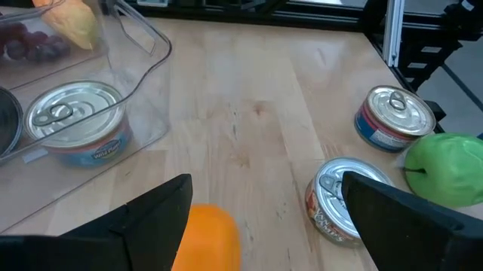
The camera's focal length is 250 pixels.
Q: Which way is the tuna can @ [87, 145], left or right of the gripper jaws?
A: To line up with the tuna can @ [87, 145], the gripper must shift left.
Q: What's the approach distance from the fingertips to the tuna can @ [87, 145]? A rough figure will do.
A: Projected onto the approach axis, the distance from the fingertips to the tuna can @ [87, 145] comes to 10 cm.
